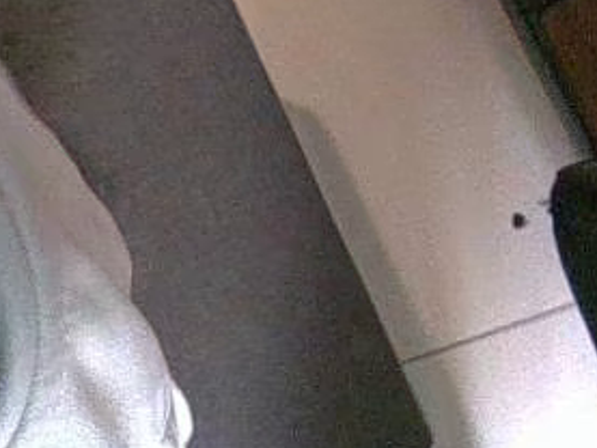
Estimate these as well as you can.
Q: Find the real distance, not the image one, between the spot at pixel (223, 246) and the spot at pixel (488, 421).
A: Around 52.2 centimeters
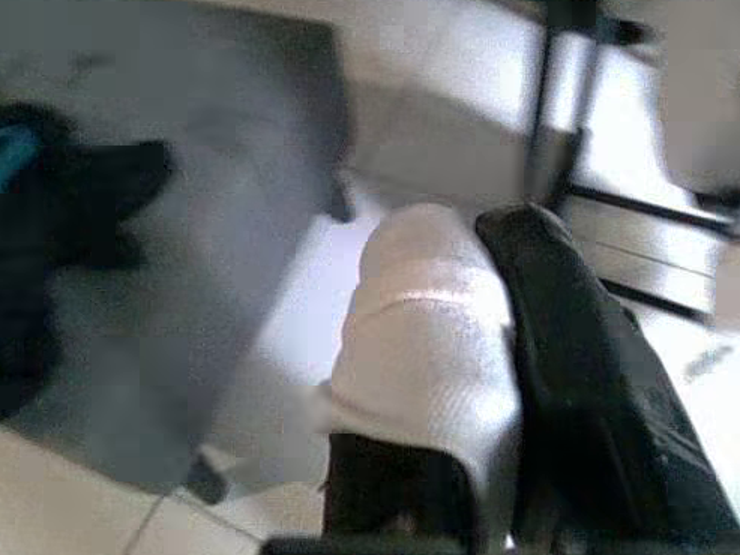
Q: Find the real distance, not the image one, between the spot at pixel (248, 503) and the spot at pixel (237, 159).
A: Around 42.0 centimeters
